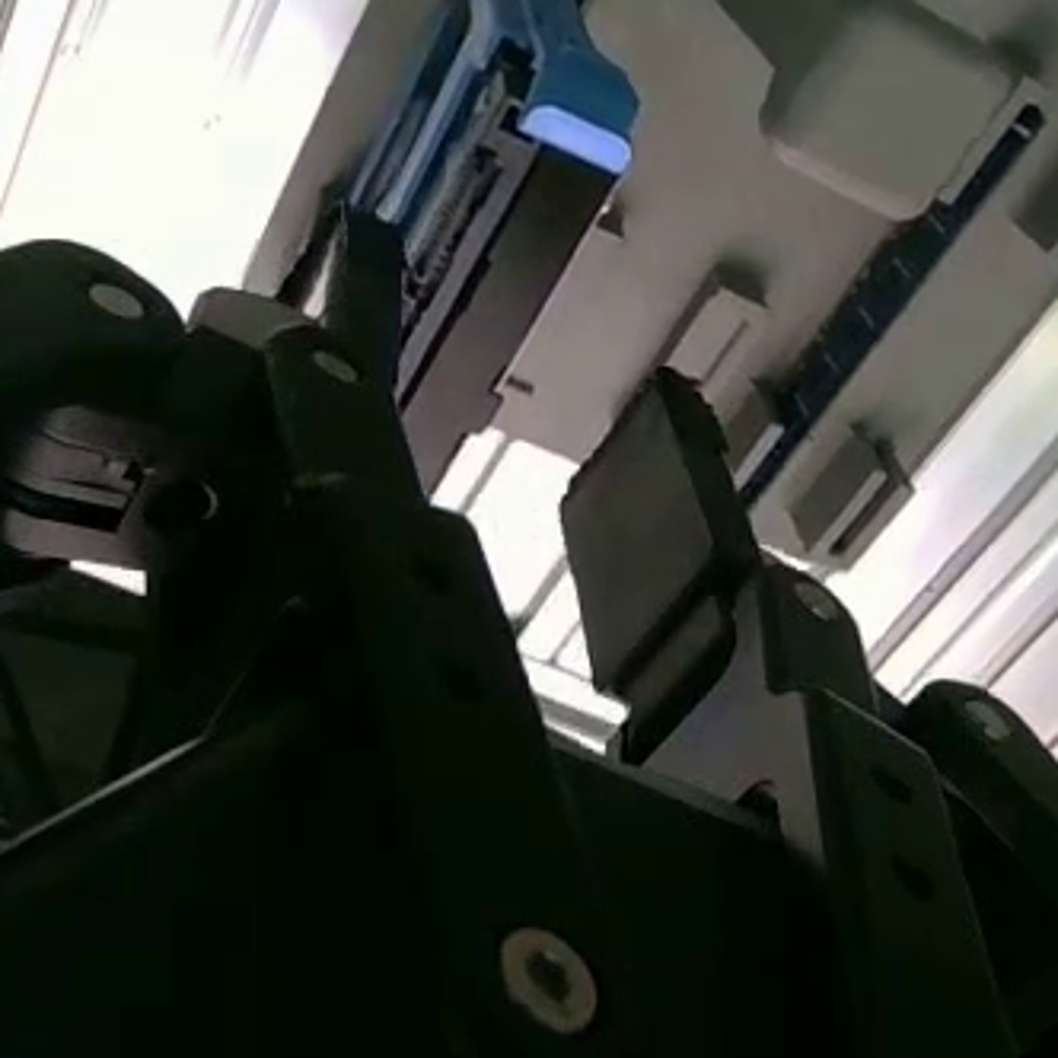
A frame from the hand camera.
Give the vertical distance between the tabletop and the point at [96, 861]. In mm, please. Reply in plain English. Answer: Its height is 296 mm.
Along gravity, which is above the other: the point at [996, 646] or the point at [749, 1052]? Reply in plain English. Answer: The point at [749, 1052] is higher.
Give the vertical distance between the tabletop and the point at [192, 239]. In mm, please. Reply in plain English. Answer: Its height is 0 mm.
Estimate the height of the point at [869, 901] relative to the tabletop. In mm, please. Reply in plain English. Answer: It's 288 mm up.
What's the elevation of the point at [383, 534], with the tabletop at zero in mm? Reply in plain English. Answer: Its height is 268 mm.
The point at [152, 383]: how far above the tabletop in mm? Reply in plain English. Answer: Its height is 251 mm.
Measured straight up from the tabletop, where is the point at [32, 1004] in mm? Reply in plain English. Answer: Its height is 305 mm.
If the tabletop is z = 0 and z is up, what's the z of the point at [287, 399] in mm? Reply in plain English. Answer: Its height is 251 mm.
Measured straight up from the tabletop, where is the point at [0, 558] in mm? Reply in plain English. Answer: Its height is 262 mm.
